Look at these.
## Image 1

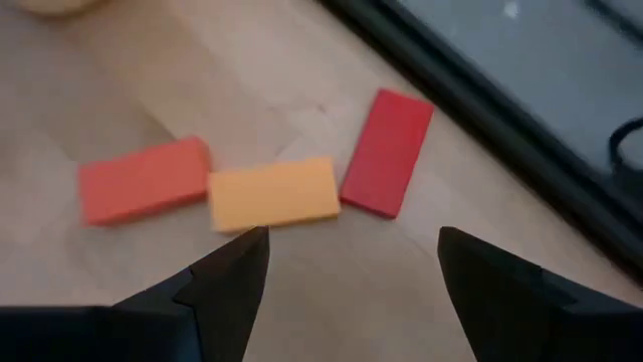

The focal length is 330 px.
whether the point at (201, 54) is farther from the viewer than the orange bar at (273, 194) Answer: yep
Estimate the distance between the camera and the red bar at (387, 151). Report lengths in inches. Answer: 6.1 inches
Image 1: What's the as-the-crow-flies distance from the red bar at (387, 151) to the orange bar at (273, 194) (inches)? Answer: 2.3 inches
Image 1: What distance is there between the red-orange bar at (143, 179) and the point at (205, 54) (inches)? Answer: 3.1 inches
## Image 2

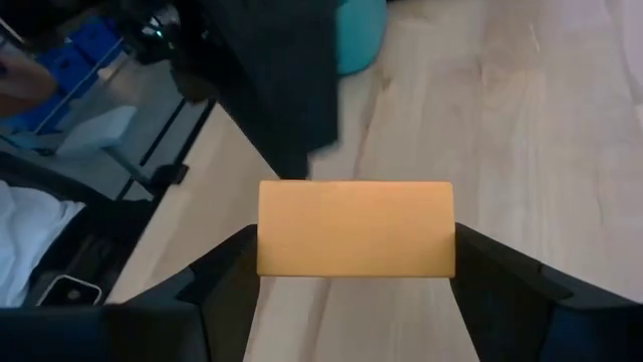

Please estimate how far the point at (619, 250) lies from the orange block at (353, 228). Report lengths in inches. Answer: 6.9 inches
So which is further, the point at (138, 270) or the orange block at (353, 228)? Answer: the point at (138, 270)
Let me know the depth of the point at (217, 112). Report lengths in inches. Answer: 16.7 inches
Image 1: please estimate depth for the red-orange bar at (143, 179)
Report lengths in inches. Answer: 6.1 inches
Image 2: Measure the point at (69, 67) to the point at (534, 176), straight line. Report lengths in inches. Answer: 133.1 inches
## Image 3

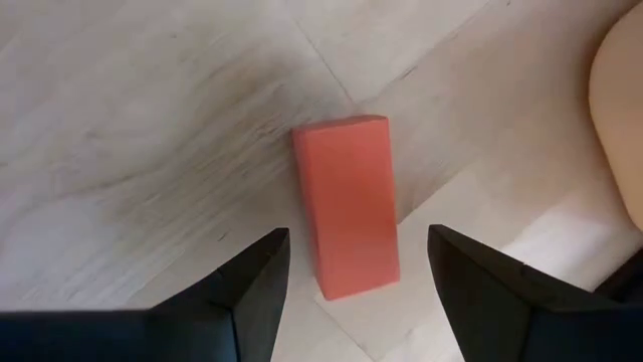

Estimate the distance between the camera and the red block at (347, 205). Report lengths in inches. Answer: 4.1 inches
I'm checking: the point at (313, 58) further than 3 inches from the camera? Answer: yep
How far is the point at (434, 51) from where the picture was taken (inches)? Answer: 4.5 inches
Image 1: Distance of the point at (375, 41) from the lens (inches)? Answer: 7.2 inches
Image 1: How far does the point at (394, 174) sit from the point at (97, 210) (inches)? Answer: 5.6 inches
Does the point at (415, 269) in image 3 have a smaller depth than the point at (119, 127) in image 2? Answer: yep
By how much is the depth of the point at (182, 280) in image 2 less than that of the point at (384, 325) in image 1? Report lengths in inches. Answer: 3.5 inches
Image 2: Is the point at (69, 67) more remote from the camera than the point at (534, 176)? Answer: yep
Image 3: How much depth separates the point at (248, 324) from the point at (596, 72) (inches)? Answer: 2.3 inches
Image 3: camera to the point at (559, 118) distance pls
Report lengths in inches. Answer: 5.4 inches
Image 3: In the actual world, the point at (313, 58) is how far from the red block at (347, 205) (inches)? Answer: 1.9 inches
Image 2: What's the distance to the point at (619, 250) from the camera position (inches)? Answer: 7.0 inches
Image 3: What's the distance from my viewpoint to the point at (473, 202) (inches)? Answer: 5.4 inches
